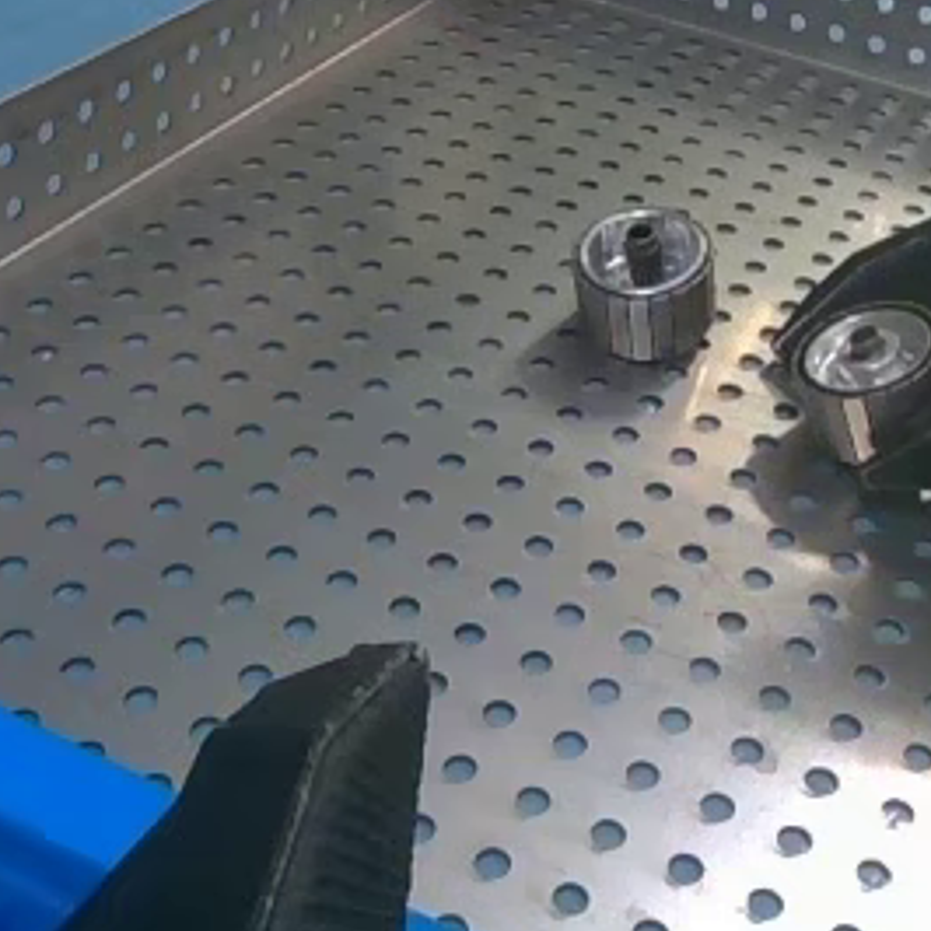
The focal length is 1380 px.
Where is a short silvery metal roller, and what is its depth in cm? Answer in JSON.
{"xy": [649, 260], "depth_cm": 33.0}
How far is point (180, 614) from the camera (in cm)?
26.9
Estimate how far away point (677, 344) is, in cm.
33.6
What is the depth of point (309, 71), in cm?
43.7
